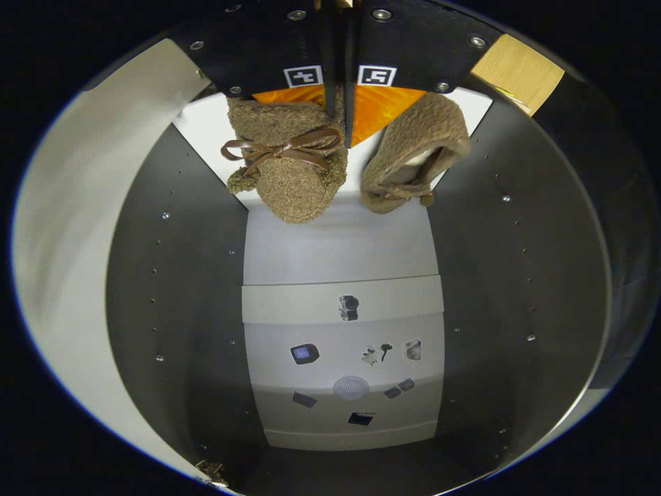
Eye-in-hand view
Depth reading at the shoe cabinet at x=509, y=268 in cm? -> 17.9
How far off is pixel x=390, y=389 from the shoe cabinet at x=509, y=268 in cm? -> 29.8
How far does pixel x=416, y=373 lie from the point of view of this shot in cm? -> 31.0
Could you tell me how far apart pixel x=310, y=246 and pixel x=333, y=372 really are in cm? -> 24.9
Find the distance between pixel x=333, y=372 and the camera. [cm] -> 32.2
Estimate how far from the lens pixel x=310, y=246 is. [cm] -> 37.8
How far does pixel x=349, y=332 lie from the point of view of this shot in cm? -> 33.7
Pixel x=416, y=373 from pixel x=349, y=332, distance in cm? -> 15.2
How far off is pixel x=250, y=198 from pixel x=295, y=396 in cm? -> 40.9
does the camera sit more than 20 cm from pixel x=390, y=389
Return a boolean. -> true
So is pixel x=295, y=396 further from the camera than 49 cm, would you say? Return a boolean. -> false
